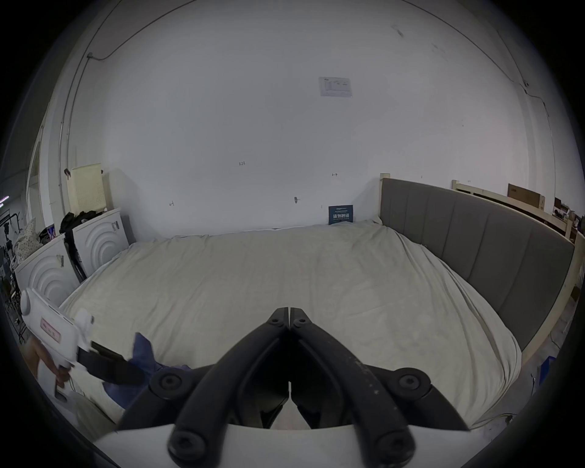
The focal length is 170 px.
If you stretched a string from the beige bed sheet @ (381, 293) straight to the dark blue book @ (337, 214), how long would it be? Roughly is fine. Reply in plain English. Roughly 79 cm in a straight line.
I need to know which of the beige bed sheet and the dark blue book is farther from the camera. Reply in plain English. The farther one is the dark blue book.
